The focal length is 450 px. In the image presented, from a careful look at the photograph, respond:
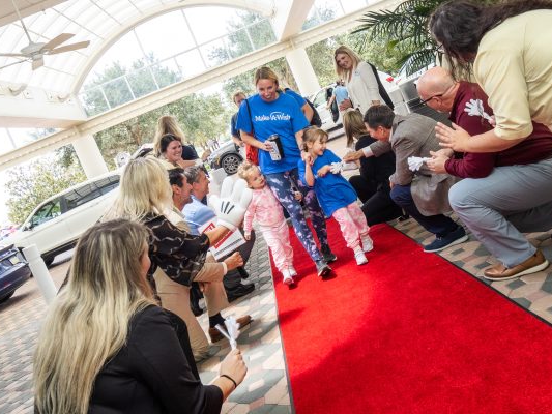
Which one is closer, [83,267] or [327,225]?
[83,267]

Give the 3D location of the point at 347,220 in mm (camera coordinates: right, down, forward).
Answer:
(617, 121, 3854)

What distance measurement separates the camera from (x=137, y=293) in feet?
5.12

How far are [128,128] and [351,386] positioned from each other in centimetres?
2589

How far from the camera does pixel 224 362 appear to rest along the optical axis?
1914mm

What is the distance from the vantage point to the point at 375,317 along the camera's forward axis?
9.34 ft

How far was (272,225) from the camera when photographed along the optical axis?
13.5 ft

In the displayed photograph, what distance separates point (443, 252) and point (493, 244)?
28.6 inches

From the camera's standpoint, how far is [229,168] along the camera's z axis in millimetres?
13081

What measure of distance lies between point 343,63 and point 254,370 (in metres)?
3.55

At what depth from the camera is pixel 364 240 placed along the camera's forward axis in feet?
13.2

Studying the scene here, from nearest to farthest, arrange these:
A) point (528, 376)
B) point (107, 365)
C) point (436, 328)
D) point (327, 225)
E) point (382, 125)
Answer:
point (107, 365), point (528, 376), point (436, 328), point (382, 125), point (327, 225)

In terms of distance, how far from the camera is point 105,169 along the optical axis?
19.5 meters

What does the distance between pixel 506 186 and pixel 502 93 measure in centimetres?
80

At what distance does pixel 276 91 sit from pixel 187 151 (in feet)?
5.07

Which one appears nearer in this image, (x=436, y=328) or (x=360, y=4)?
(x=436, y=328)

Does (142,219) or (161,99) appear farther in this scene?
(161,99)

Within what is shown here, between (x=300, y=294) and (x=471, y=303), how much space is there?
1.55 m

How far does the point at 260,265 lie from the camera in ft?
17.4

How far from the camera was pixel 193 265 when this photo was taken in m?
3.01

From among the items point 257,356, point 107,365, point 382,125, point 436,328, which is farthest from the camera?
point 382,125

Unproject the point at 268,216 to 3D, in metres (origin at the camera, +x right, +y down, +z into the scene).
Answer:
(-0.07, 0.09, 4.11)

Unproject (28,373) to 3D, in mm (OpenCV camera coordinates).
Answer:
(-2587, 1738, 4709)
